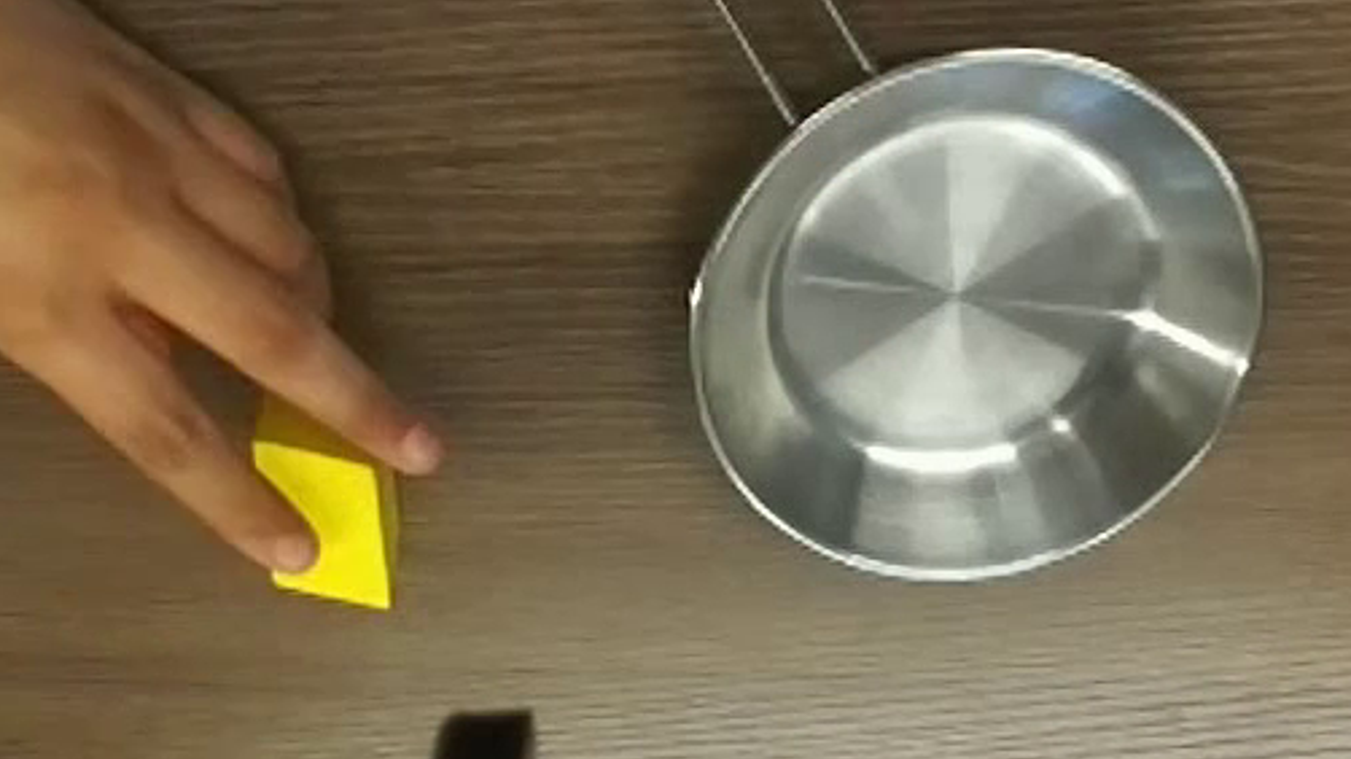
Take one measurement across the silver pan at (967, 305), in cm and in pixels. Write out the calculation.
Physical size ≈ 11.9 cm
Edge pixels: (729, 483), (995, 49)
Size in pixels = √((995 − 729)² + (483 − 49)²) = 509 px
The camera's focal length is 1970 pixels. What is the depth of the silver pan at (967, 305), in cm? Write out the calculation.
Distance = focal length × physical size ÷ size in pixels = 1970 × 11.9 ÷ 509 = 46.1 cm
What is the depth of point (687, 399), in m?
0.491
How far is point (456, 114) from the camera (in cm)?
45.0
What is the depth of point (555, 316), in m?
0.477
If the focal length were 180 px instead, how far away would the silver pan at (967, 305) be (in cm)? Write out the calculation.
Distance = focal length × physical size ÷ size in pixels = 180 × 11.9 ÷ 509 = 4.2 cm
